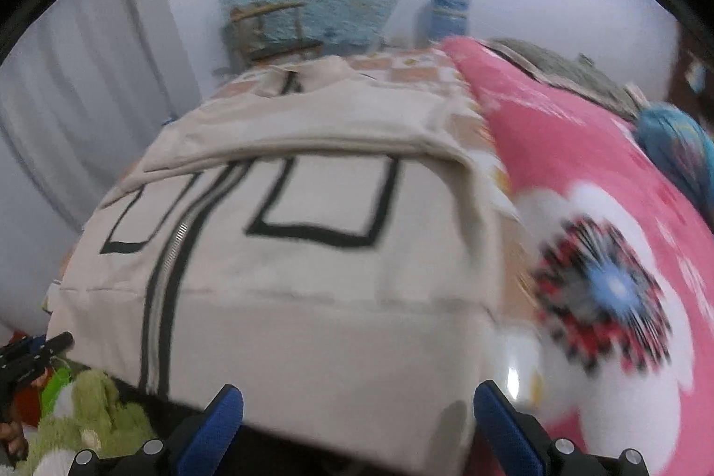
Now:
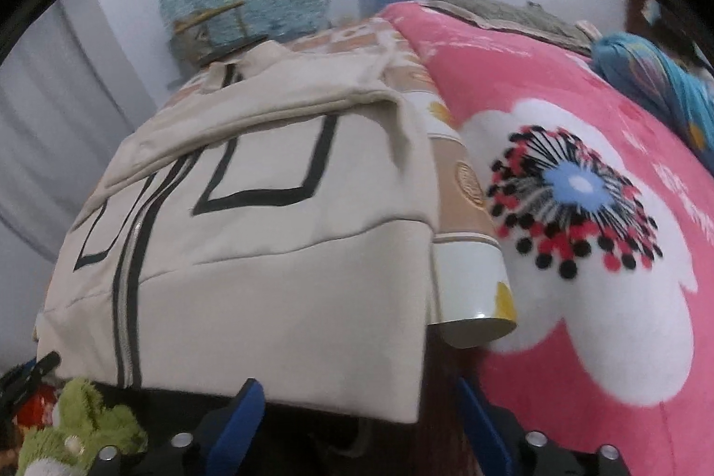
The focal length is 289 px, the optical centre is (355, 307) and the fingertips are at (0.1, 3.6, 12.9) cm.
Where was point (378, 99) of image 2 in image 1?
[449, 158]
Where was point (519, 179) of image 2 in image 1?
[564, 269]
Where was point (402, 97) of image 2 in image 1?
[472, 161]
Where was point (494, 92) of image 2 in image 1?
[552, 168]
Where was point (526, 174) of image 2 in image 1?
[571, 266]
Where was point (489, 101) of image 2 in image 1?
[547, 177]
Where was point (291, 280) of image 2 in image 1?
[350, 337]
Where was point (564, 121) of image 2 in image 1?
[610, 211]
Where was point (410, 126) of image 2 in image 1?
[481, 201]
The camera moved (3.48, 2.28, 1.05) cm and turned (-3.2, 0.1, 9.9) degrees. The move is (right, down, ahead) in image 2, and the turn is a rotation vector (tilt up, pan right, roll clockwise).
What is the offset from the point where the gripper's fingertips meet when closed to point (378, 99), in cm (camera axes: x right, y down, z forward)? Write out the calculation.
Same point in image 1: (449, 158)
Lens distortion: too large to triangulate
Estimated depth ≈ 20.1 cm
Right of the camera ≈ 2.0 cm
Down from the camera ≈ -17.9 cm
From the fingertips = (right, down, depth) − fingertips = (2.0, -17.9, 20.1) − (0.1, 3.6, 12.9) = (1.9, -21.5, 7.2) cm
Between the fingers? no
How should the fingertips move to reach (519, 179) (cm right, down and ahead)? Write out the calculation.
Same point in image 1: (564, 269)
Lens distortion: too large to triangulate
Estimated depth ≈ 15.2 cm
Right of the camera ≈ 10.6 cm
Down from the camera ≈ -8.3 cm
From the fingertips = (right, down, depth) − fingertips = (10.6, -8.3, 15.2) − (0.1, 3.6, 12.9) = (10.5, -11.9, 2.3) cm
Between the fingers? no
